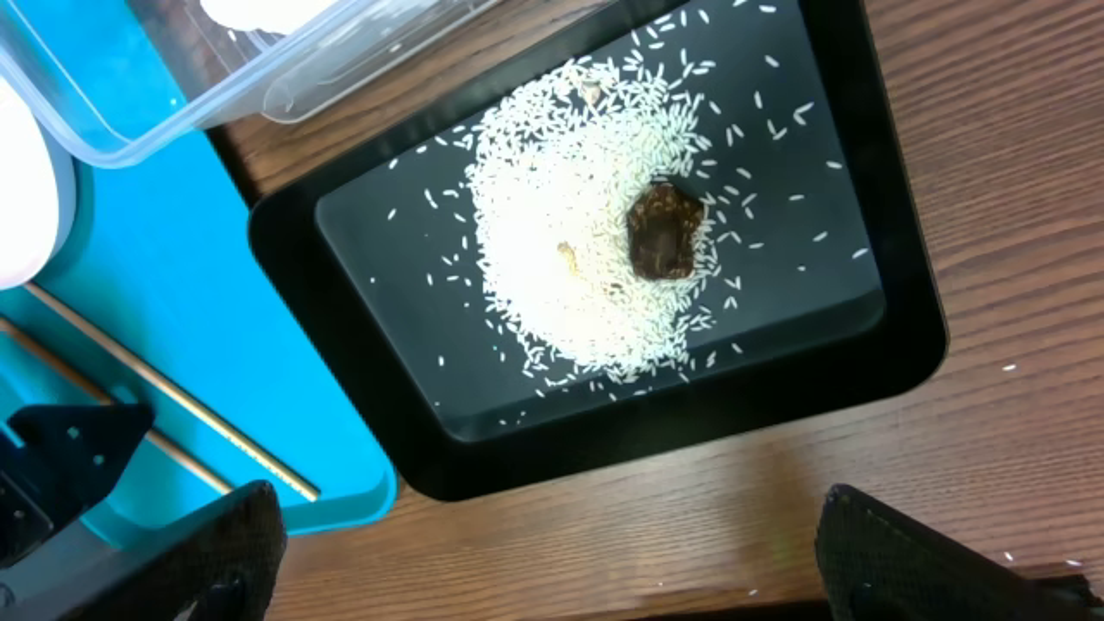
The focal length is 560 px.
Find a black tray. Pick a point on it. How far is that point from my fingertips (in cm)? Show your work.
Where the fingertips would meet: at (545, 513), depth ≈ 9.5 cm
Black tray: at (837, 333), depth ≈ 26.6 cm
Ahead = object depth - fingertip depth = 26.6 - 9.5 = 17.1 cm
Right of the fingertips ≈ 13.9 cm
Down from the fingertips ≈ -2.3 cm
Distance = √(ahead² + right² + down²) = √(17.1² + 13.9² + (-2.3)²) = 22.2 cm
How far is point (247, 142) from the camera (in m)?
0.29
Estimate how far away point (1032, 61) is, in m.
0.21
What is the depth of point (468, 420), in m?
0.34
